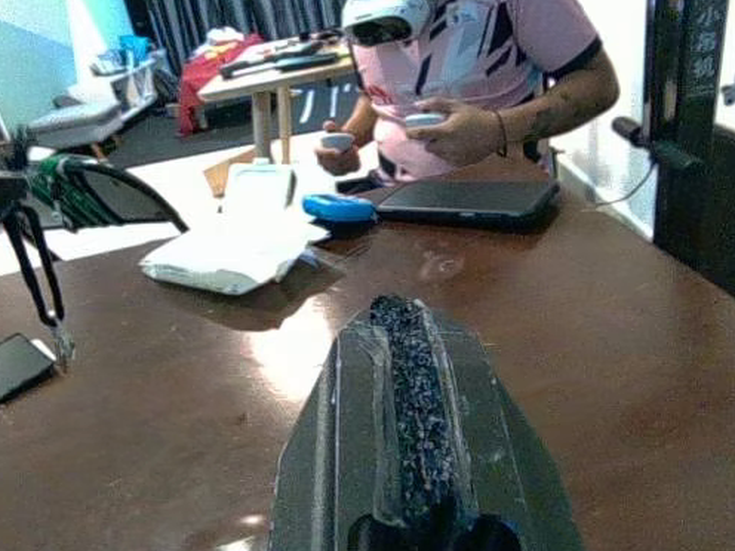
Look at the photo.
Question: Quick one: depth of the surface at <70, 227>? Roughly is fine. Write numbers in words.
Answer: one hundred one centimetres

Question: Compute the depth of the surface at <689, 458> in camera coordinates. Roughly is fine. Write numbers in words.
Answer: twenty-six centimetres

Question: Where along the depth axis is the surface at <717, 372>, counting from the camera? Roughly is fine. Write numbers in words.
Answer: thirty centimetres

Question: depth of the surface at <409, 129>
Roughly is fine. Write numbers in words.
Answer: eighty-two centimetres

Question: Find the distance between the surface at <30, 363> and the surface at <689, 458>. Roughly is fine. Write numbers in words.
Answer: forty-two centimetres

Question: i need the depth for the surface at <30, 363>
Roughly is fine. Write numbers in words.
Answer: forty-three centimetres

